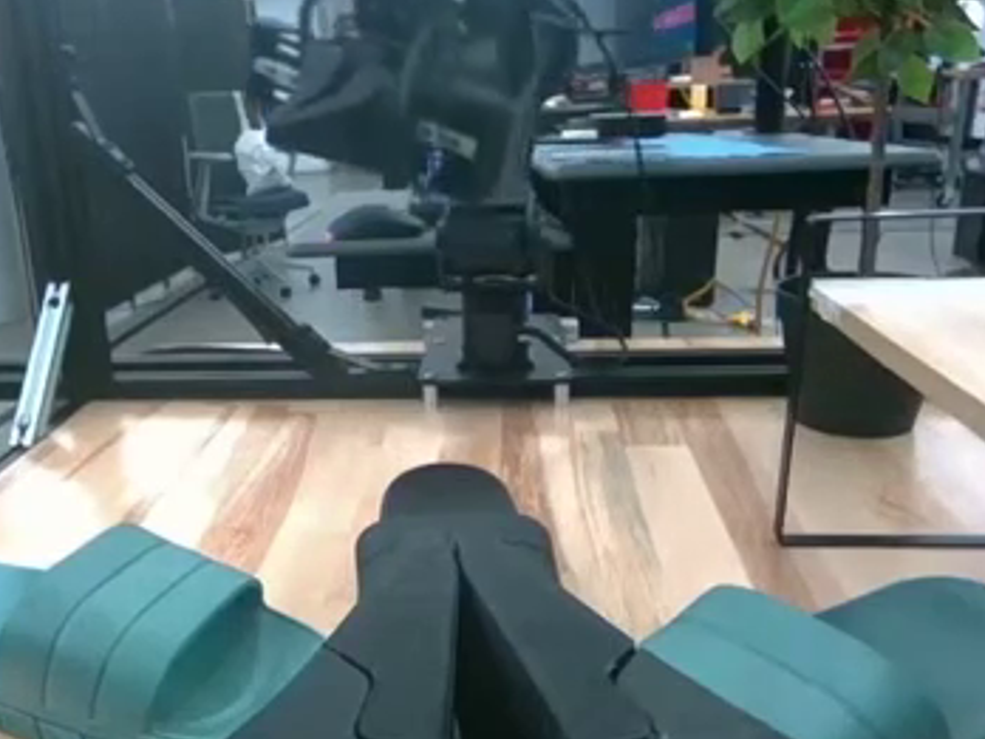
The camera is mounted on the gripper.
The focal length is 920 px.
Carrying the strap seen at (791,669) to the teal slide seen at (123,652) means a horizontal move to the left in the frame.
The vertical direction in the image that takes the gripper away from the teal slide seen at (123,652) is up.
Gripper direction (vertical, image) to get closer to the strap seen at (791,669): down.
